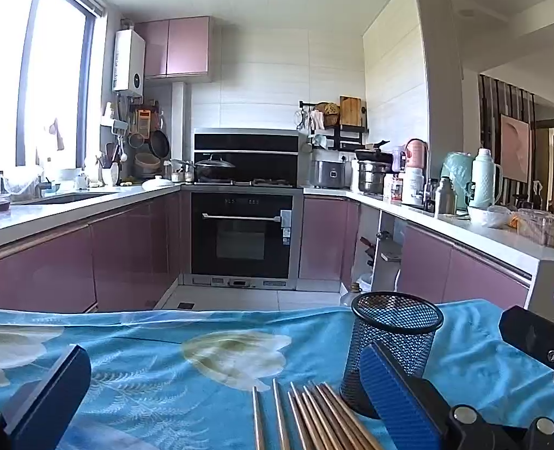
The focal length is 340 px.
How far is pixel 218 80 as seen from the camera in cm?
282.2

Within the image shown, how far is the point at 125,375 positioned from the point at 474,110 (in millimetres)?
3870

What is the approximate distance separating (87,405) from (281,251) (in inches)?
90.84

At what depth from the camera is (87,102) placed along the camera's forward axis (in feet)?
6.83

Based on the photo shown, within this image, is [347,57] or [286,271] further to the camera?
[347,57]

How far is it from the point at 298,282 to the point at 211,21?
91.82 inches

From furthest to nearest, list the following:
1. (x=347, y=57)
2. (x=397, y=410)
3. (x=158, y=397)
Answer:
(x=347, y=57) → (x=158, y=397) → (x=397, y=410)

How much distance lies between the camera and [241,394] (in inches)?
11.58

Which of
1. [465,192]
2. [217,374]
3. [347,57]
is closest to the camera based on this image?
[217,374]

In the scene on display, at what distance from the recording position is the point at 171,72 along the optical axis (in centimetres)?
254.0

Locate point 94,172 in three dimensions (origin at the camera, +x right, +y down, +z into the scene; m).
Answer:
(-1.284, -0.398, 2.126)

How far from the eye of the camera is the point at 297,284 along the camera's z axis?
8.482 ft

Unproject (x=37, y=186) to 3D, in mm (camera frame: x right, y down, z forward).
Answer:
(-1127, -211, 1302)

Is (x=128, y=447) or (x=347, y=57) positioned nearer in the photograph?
(x=128, y=447)

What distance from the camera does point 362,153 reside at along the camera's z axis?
220.1 cm

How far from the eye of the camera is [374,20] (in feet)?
7.91

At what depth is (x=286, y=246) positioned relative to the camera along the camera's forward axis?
8.291ft

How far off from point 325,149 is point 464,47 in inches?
75.39

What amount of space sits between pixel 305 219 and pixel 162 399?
2.25 metres

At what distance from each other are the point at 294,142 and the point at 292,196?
24.95 inches

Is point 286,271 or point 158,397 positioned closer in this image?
point 158,397

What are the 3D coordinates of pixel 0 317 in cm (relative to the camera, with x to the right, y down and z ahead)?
(-39.4, 12.9, 34.7)

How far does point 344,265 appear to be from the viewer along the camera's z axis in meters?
2.56
